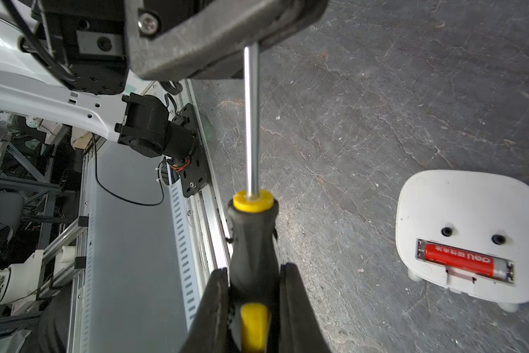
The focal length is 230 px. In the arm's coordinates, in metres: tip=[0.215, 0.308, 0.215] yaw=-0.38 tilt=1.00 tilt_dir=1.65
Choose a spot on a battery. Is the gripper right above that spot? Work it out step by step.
Battery: pixel (462, 259)
Spot straight below the gripper: (360, 268)
Gap right in the picture ≈ 0.085 m
Gap up in the picture ≈ 0.009 m
Picture right, in the arm's axes = (cos(yaw), sin(yaw)) = (cos(-0.38), sin(-0.38)) = (0.929, -0.371)
Picture up, in the arm's axes = (-sin(yaw), cos(yaw)) = (0.371, 0.929)
Move = gap right · picture right + gap up · picture up = 0.085 · (0.929, -0.371) + 0.009 · (0.371, 0.929) = (0.082, -0.023) m
Goal = tip + move = (0.215, 0.308) + (0.082, -0.023) = (0.297, 0.285) m
Length of the move = √(0.082² + (-0.023)²) = 0.085 m
Lined up (within 0.02 m)? 0.085 ≥ 0.02, so no
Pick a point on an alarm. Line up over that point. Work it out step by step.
Alarm: pixel (472, 238)
Spot straight below the gripper: (360, 268)
Gap right in the picture ≈ 0.095 m
Gap up in the picture ≈ 0.024 m
Picture right, in the arm's axes = (cos(yaw), sin(yaw)) = (cos(-0.38), sin(-0.38)) = (0.929, -0.371)
Picture up, in the arm's axes = (-sin(yaw), cos(yaw)) = (0.371, 0.929)
Move = gap right · picture right + gap up · picture up = 0.095 · (0.929, -0.371) + 0.024 · (0.371, 0.929) = (0.097, -0.013) m
Goal = tip + move = (0.215, 0.308) + (0.097, -0.013) = (0.312, 0.295) m
Length of the move = √(0.097² + (-0.013)²) = 0.098 m
Already lined up (within 0.02 m)? 0.098 ≥ 0.02, so no
